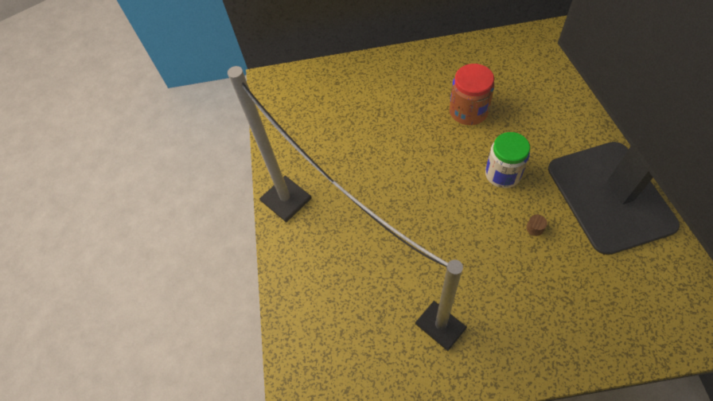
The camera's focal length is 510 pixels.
Operator: How far does the spot at [508, 142] lie from the point of view of this shot? [cm]
Robot: About 94.8 centimeters.
Operator: between the cylinder @ [536, 225] and the monitor @ [652, 111] which is further from camera
Robot: That would be the cylinder.
Operator: Tell me the distance from the camera to the spot at [524, 156]. [cm]
Robot: 93.0 centimeters, roughly.
Operator: i need the depth for the jar @ [472, 94]
[cm]
Robot: Roughly 101.0 centimeters from the viewpoint.
Operator: What's the z-distance of the spot at [667, 324] from the camera? [cm]
Robot: Depth: 86.1 centimeters.
